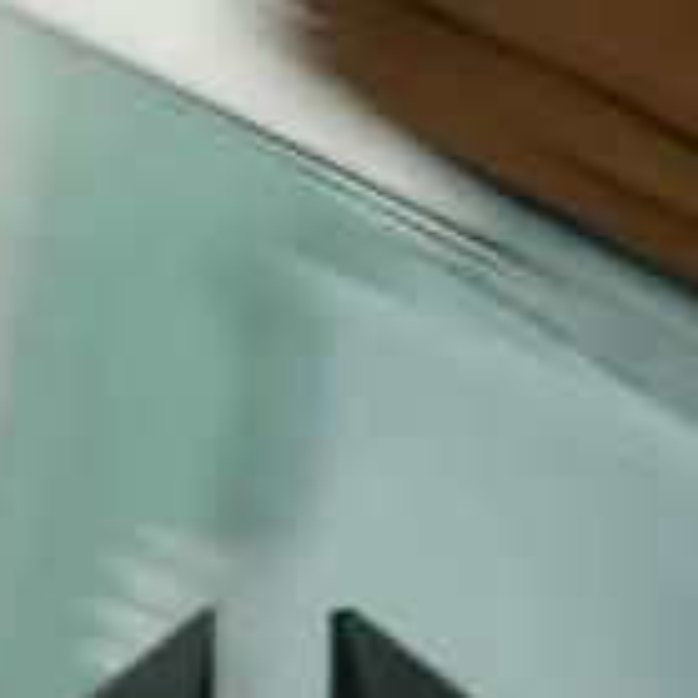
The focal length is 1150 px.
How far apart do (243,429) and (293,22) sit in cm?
14.9

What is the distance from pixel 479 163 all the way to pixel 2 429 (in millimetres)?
214

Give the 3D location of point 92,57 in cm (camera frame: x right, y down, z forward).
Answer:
(-9.8, -11.1, 44.1)

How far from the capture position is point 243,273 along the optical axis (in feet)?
1.417

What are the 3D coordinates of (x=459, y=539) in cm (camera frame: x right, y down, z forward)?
(4.0, 6.9, 41.8)

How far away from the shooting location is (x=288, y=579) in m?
0.431

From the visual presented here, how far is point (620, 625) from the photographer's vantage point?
407 millimetres

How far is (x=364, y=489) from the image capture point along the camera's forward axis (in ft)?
1.394

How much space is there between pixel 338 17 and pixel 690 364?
170 millimetres

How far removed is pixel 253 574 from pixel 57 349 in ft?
0.389

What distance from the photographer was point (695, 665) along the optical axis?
40.2 centimetres

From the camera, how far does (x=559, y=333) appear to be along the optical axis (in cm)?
40.6

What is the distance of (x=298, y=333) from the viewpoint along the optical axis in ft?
1.404

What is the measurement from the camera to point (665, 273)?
397 mm

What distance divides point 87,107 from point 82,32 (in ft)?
0.092

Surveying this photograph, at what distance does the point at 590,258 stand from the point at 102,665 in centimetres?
24.5

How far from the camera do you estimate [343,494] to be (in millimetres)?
427

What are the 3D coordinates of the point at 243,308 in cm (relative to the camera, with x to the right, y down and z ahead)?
(-4.0, -1.5, 43.3)
